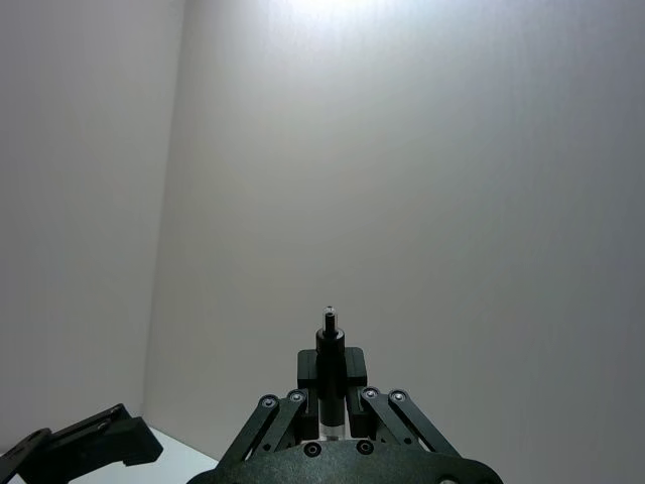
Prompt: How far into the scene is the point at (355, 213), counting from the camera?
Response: About 586 millimeters

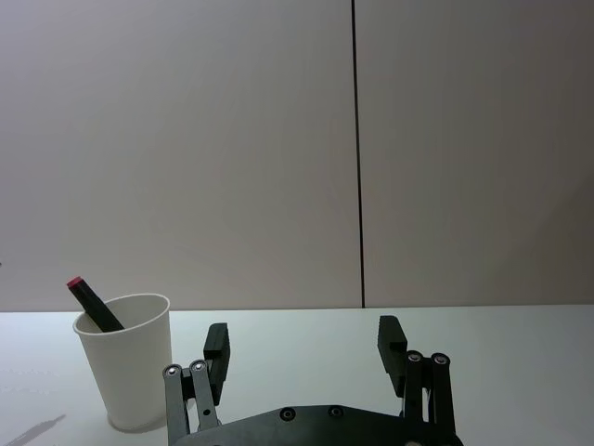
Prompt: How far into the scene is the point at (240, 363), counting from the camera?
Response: About 457 millimeters

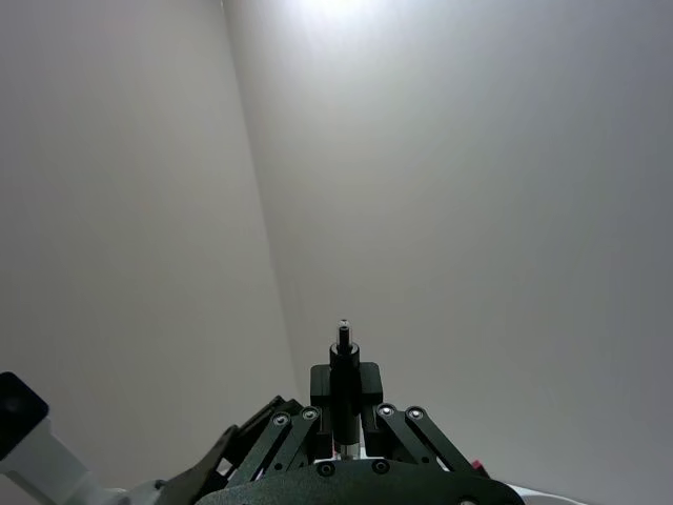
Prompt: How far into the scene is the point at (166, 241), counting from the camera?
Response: About 726 millimeters

